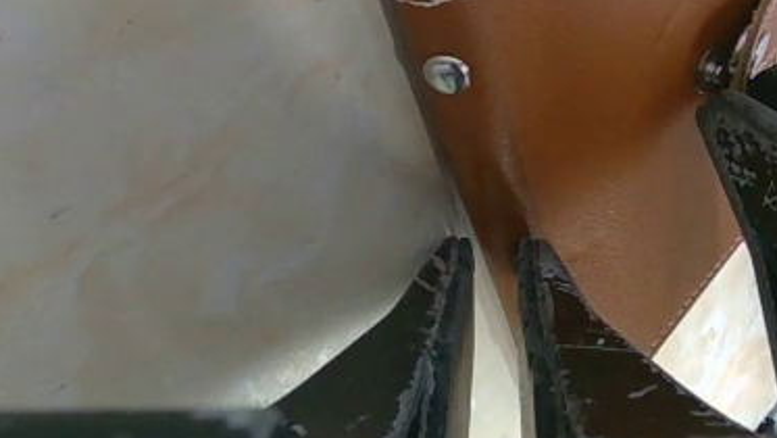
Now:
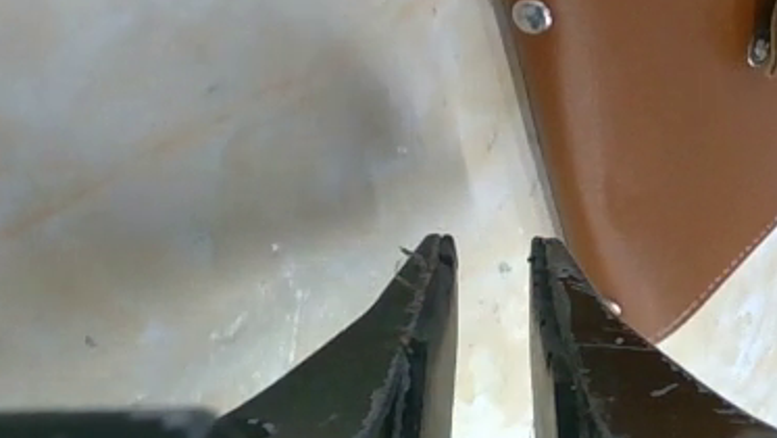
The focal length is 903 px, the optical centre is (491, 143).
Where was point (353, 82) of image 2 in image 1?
[241, 173]
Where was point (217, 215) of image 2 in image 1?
[80, 358]
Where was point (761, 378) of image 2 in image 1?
[728, 386]
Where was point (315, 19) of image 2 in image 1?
[185, 109]
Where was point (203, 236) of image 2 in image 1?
[63, 386]
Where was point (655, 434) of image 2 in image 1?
on the gripper
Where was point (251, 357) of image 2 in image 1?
out of view
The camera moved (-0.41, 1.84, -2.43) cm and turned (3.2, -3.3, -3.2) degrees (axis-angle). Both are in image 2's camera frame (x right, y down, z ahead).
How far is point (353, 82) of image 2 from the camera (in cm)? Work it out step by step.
In image 1: (241, 173)
Lens distortion: small
Without the rotation = (241, 173) rotated by (-3.2, 3.3, 3.2) degrees = (293, 210)
Shift in y = 210 − 82 = 128 px
Pixels from centre = 210 − 143 = 67 px
Depth = (focal length × move down − pixels from centre × move ahead) / shift = (903 × 1.84 − 67 × (-2.43)) / 128 = (1661.52 − (-162.81)) / 128 = 1824.33 / 128 = 14.3 cm
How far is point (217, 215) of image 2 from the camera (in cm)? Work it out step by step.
In image 1: (80, 358)
Lens distortion: small
Without the rotation = (80, 358) rotated by (-3.2, 3.3, 3.2) degrees = (123, 384)
Shift in y = 384 − 215 = 169 px
Pixels from centre = 384 − 143 = 241 px
Depth = (focal length × move down − pixels from centre × move ahead) / shift = (903 × 1.84 − 241 × (-2.43)) / 169 = (1661.52 − (-585.63)) / 169 = 2247.15 / 169 = 13.3 cm
